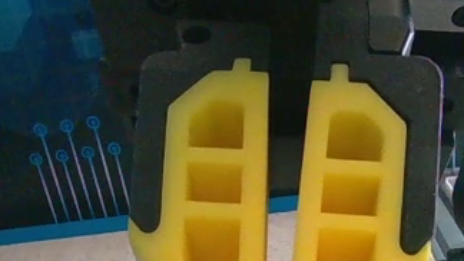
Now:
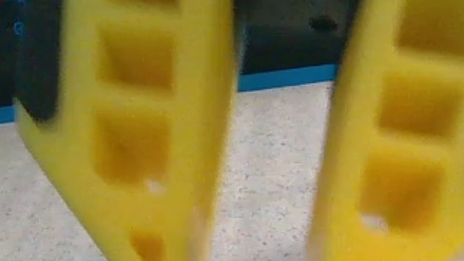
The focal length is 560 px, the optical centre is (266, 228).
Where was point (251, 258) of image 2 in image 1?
out of view
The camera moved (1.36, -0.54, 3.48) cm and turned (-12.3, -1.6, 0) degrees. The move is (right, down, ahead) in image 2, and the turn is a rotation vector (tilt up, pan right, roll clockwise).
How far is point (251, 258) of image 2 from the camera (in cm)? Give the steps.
Same point in image 1: out of view, so can't triangulate
Depth: about 42.7 cm
